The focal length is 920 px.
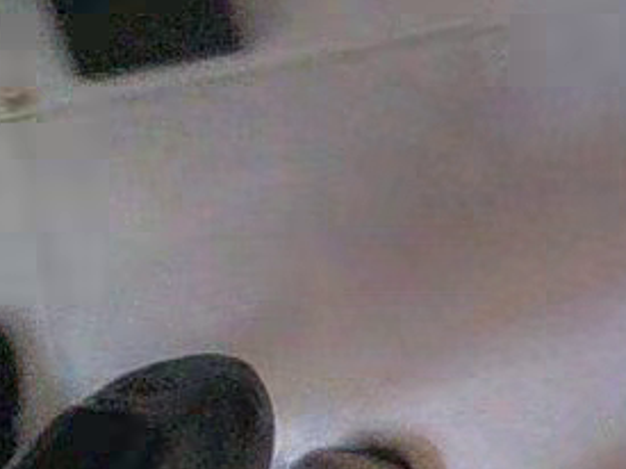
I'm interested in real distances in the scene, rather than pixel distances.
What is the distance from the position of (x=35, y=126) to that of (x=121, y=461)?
62.3 centimetres

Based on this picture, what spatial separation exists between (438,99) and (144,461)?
0.577 metres

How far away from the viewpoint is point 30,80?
26.30 inches

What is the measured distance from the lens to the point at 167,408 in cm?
8.0

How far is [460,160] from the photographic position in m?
0.625

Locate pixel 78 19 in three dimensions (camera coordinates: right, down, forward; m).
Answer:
(-0.148, -0.137, 0.651)

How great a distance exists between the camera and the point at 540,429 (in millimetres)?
594

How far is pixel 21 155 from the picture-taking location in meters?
0.667

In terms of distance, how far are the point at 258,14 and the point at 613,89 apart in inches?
9.62

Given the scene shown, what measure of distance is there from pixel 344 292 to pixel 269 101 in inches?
5.42

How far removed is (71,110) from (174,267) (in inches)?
4.92

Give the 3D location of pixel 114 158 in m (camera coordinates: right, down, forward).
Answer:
(-0.129, -0.049, 0.656)

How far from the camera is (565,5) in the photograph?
62.6 cm

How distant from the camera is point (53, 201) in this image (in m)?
0.661

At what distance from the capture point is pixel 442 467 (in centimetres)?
60.4

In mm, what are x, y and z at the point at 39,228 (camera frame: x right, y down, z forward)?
(-179, -1, 661)

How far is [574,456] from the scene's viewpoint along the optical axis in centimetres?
58.9
